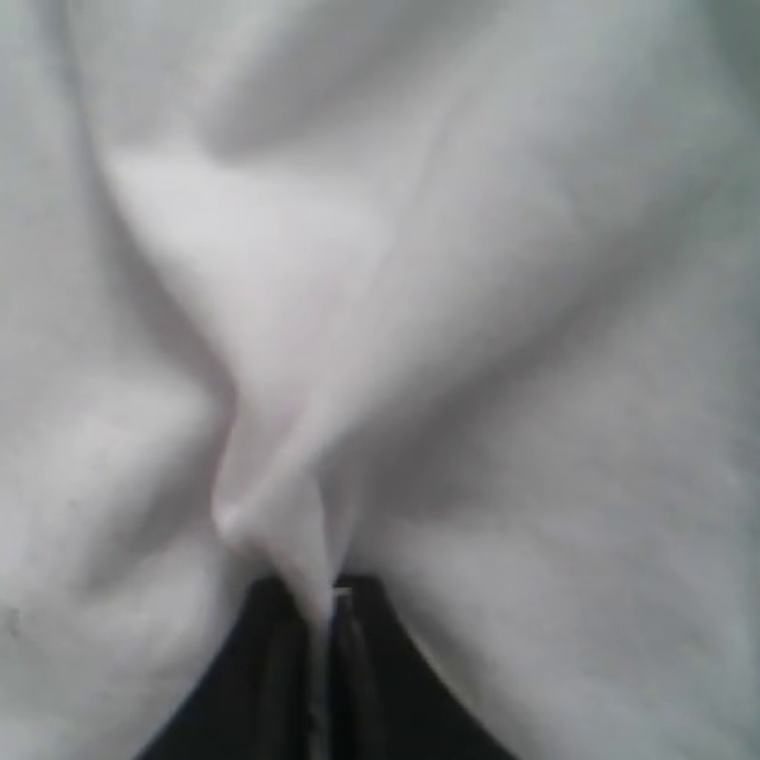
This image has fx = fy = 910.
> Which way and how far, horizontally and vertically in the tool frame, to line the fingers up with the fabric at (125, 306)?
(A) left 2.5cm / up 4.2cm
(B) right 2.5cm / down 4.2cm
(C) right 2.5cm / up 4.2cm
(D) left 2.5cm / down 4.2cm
A
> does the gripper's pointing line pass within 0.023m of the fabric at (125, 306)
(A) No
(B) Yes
A
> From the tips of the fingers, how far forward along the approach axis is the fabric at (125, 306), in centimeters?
1.4cm.
